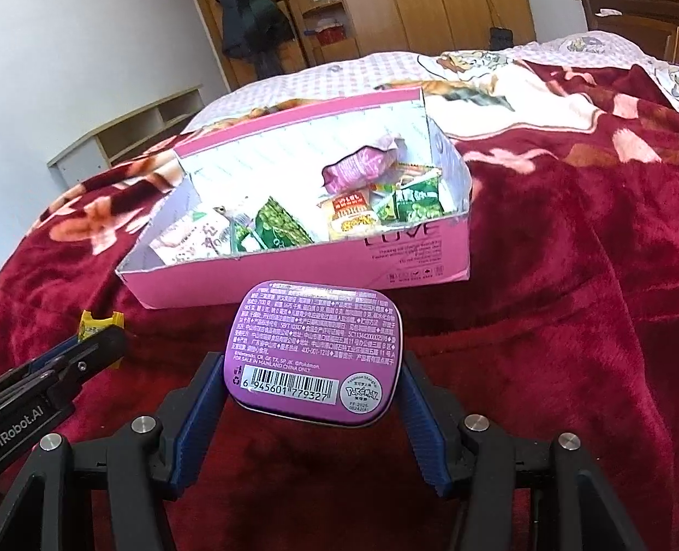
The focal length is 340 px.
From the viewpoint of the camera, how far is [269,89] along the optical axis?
946 mm

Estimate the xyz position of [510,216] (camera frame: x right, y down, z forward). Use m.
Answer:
(0.128, -0.043, 0.225)

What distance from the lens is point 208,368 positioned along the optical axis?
0.321 ft

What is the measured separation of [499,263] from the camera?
0.210 meters

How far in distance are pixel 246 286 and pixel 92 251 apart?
32.8 centimetres

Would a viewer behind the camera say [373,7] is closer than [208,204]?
No

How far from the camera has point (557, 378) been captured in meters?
0.133

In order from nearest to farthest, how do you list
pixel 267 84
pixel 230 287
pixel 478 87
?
1. pixel 230 287
2. pixel 478 87
3. pixel 267 84

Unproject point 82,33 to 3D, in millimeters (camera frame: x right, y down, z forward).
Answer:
(-1528, -1492, 1173)

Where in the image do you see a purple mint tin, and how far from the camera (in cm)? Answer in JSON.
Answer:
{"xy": [314, 349], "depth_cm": 10.3}

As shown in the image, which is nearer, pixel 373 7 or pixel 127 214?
pixel 127 214

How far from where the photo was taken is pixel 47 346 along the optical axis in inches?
9.87

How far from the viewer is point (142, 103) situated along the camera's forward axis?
179.7 centimetres

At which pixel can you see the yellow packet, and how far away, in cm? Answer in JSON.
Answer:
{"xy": [95, 327], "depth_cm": 15.4}

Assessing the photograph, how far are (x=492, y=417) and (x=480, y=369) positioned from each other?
0.030 metres

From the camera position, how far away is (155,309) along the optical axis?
0.264 m

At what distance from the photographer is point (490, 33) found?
203.5 cm

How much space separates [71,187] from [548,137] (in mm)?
1844

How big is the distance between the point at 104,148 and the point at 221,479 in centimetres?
159.0
